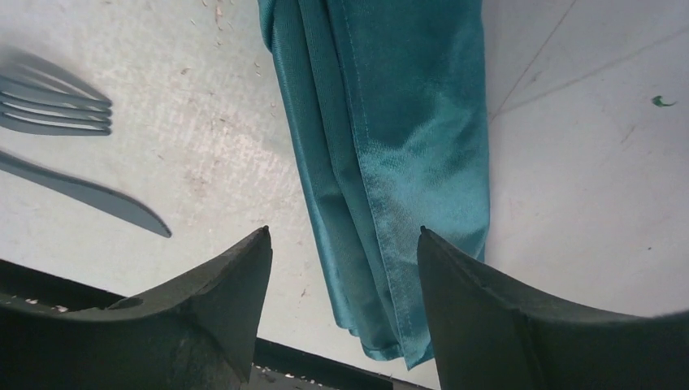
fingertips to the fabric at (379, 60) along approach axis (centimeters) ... 5
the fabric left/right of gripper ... right
